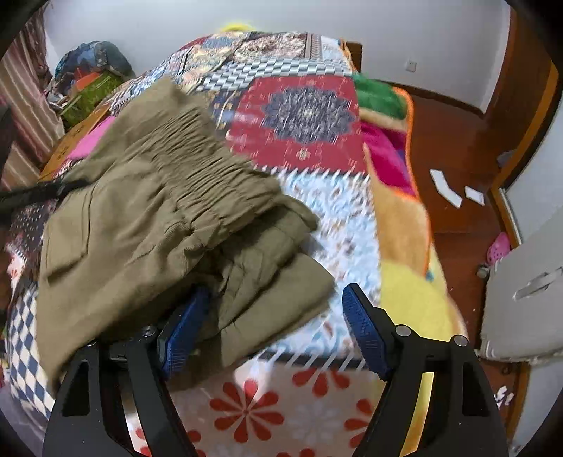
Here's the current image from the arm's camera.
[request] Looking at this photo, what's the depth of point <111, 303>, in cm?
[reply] 7.9 cm
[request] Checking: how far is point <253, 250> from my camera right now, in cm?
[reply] 12.6 cm
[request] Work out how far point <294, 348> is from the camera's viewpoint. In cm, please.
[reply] 11.1 cm
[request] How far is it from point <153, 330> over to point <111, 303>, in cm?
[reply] 3.1 cm
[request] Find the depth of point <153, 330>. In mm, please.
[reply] 72 mm
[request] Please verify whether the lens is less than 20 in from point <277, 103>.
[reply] yes
